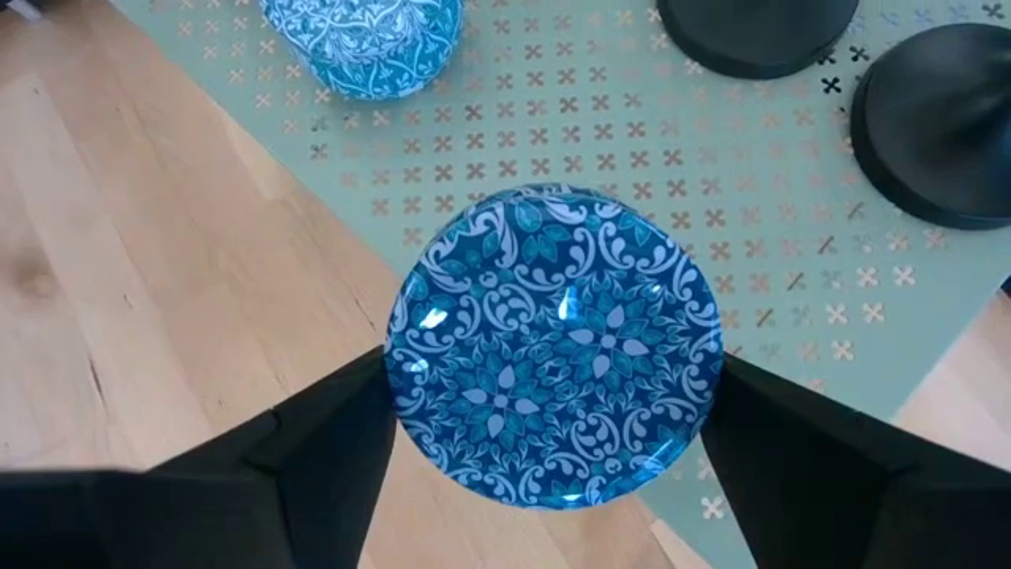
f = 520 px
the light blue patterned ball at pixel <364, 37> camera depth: 6.3 in
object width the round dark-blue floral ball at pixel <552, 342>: 2.3 in
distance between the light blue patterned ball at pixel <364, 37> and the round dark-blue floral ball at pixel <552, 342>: 4.9 in
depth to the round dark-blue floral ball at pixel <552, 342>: 3.5 in
